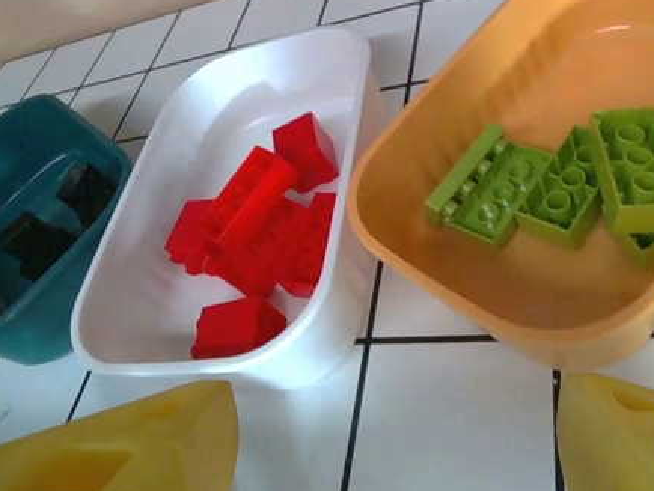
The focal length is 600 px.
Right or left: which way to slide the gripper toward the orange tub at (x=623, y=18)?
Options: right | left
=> right
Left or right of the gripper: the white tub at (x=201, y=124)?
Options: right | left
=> left
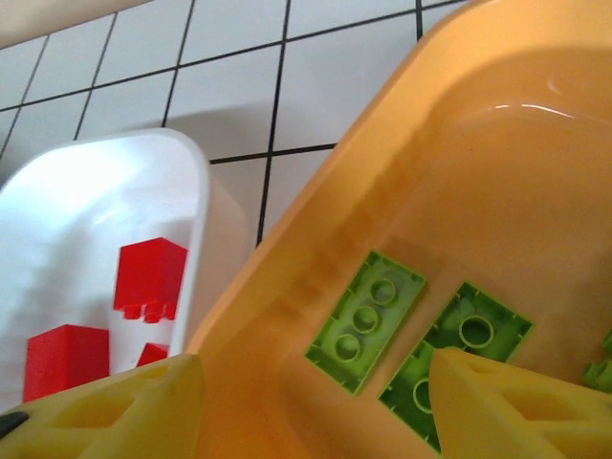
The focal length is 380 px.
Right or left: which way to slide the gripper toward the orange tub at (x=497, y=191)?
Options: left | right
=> right
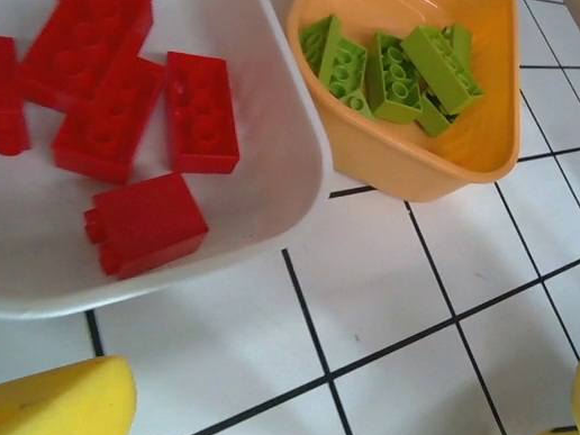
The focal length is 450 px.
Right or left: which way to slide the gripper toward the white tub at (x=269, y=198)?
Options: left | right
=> left
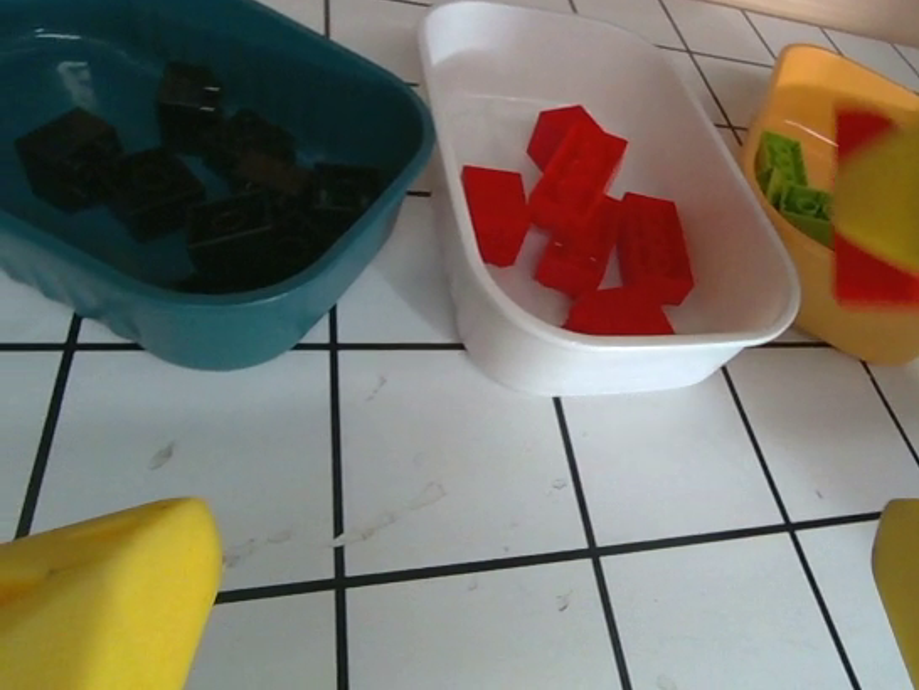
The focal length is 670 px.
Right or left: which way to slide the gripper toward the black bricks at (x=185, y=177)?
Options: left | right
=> left
